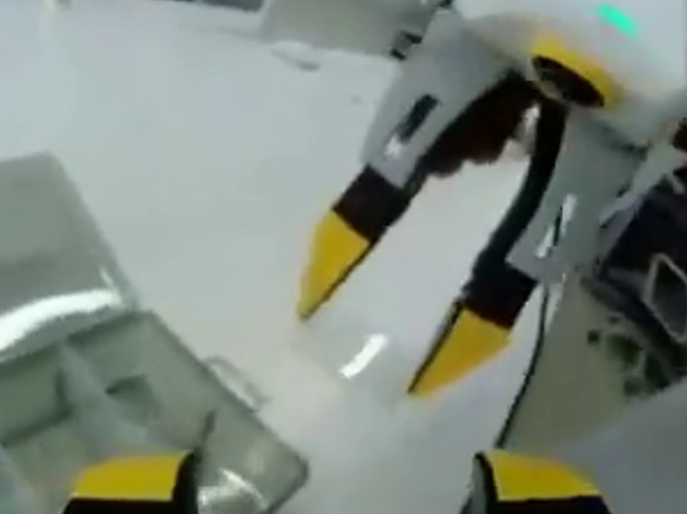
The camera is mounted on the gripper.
1. Please report the distance between the lens and pixel <681, 303>. Use mm. Return JSON.
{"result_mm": 2118}
2. Pixel <501, 208> is how far from pixel <681, 303>? Use mm. Return JSON.
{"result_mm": 2055}
3. Which of these is closer to the viewer: pixel <506, 44> or pixel <102, 314>? Return JSON.
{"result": "pixel <506, 44>"}
4. What distance is pixel <501, 208> from the camera at? Use mm. Return JSON.
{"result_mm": 769}
